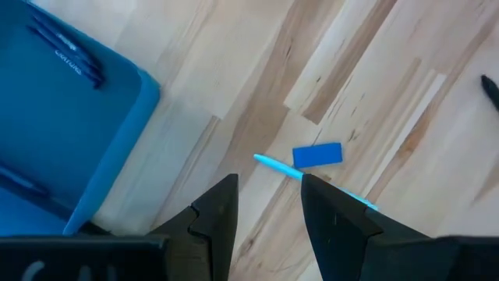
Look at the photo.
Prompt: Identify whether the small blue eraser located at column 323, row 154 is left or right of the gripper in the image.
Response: right

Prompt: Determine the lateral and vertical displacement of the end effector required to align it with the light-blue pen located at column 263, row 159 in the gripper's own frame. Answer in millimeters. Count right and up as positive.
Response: [3, -53]

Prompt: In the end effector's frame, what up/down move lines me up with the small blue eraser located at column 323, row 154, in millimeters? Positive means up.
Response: -48

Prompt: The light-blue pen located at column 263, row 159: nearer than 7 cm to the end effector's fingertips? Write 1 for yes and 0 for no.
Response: 0

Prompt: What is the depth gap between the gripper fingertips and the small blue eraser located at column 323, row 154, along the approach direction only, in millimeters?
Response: 152

